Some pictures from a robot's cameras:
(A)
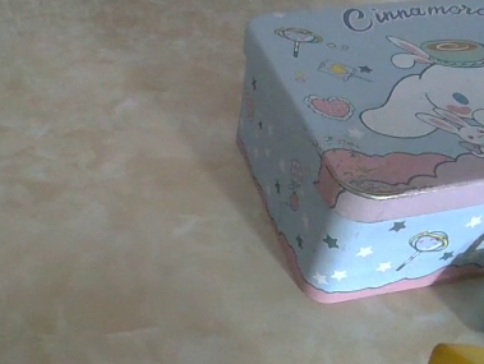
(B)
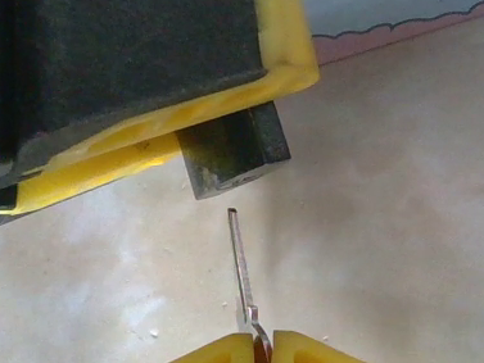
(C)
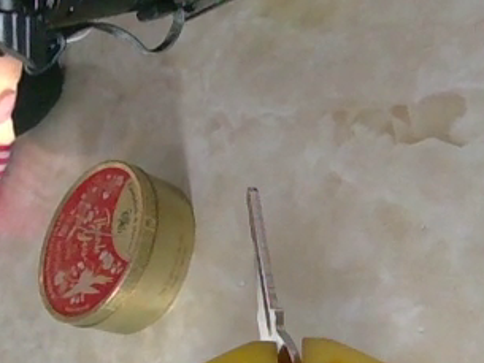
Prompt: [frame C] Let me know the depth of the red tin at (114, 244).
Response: The red tin at (114, 244) is at a depth of 356 mm.

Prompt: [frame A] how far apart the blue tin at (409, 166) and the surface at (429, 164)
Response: Measured point to point, the blue tin at (409, 166) and the surface at (429, 164) are 8 mm apart.

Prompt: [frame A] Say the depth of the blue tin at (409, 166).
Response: The depth of the blue tin at (409, 166) is 190 mm.

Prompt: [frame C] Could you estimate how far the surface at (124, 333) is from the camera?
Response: The distance between the lens and the surface at (124, 333) is 379 mm.

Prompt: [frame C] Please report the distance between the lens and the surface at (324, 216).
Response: The estimated depth of the surface at (324, 216) from the camera is 312 mm.

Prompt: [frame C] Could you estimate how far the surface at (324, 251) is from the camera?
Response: The surface at (324, 251) is at a depth of 305 mm.

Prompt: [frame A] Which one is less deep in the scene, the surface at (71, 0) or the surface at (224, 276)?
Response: Between the surface at (71, 0) and the surface at (224, 276), the one more in the foreground is the surface at (224, 276).

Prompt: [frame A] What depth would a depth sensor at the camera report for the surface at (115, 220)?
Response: The z-distance from the camera to the surface at (115, 220) is 252 mm.

